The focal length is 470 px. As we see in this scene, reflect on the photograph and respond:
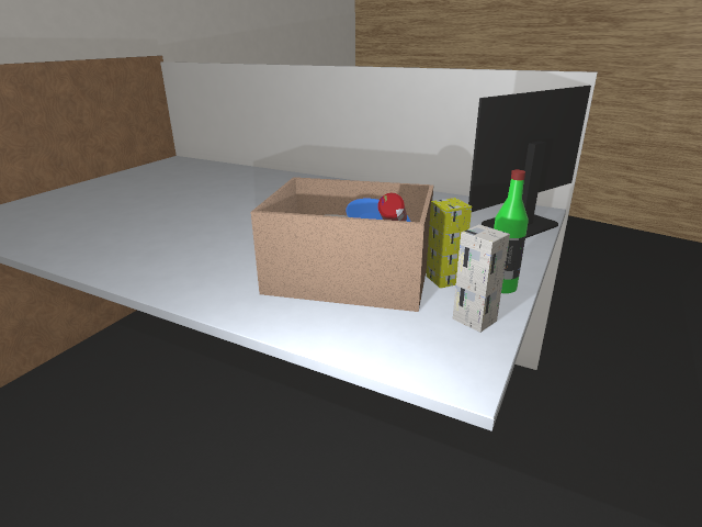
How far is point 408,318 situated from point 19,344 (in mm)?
1823

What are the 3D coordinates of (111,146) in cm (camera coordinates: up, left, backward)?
(54.8, 112.5, -222.4)

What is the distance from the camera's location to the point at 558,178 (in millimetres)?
1637

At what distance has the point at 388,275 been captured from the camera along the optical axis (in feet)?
3.58

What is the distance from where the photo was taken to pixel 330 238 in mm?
1083

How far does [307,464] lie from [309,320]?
30.47 inches

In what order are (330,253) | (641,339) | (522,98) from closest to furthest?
(330,253)
(522,98)
(641,339)

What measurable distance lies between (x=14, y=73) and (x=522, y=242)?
76.53 inches

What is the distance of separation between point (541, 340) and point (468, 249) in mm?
1205

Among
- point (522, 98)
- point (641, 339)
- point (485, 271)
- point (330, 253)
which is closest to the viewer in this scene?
point (485, 271)

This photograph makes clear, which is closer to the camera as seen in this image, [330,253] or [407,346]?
[407,346]

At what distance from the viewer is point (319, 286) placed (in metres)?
1.15

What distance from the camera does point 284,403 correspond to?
189.1 centimetres

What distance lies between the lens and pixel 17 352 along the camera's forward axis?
2.02 meters

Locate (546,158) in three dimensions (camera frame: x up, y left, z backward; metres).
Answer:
(0.343, -0.642, -1.554)

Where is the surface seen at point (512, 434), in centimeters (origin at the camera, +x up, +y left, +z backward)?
(-62.5, -59.3, -173.6)

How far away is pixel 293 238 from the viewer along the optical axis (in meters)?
1.10

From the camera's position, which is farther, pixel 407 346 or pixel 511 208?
pixel 511 208

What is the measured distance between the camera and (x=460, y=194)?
1.91 metres

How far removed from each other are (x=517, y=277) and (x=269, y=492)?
3.393ft

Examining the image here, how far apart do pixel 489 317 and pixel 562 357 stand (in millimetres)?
1313

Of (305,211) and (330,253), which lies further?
(305,211)

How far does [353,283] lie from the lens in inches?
44.14
